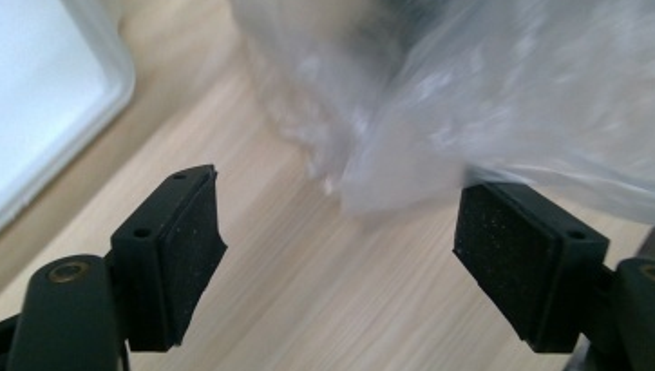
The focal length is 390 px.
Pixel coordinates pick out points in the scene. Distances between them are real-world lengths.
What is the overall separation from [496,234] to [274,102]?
0.138 metres

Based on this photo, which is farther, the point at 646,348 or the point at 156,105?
the point at 156,105

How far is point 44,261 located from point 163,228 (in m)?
0.138

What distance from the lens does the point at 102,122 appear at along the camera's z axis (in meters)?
0.166

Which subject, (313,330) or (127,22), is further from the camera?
(127,22)

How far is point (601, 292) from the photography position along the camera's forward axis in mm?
74

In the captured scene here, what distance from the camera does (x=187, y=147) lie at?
19.0cm

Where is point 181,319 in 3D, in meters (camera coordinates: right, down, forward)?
(-0.030, 0.028, 0.079)

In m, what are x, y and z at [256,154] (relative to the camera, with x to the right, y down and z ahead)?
(-0.035, -0.015, 0.194)

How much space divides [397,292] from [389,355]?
0.094 ft

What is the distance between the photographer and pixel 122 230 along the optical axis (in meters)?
0.072

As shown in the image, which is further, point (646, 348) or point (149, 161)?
point (149, 161)

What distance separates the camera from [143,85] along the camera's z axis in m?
0.193

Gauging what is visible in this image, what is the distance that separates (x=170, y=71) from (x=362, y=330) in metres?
0.158

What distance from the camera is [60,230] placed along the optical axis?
0.569 feet

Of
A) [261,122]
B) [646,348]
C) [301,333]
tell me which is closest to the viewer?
[646,348]

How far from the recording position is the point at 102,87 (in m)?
0.189

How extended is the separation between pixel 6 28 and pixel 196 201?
18.4 centimetres

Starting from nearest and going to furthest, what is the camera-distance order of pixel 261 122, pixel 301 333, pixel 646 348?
pixel 646 348
pixel 301 333
pixel 261 122

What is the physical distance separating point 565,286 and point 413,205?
122 mm

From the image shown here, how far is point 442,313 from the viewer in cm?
18.7

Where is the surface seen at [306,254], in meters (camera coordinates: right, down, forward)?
(-0.010, 0.033, 0.186)

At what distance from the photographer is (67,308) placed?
5.9 cm
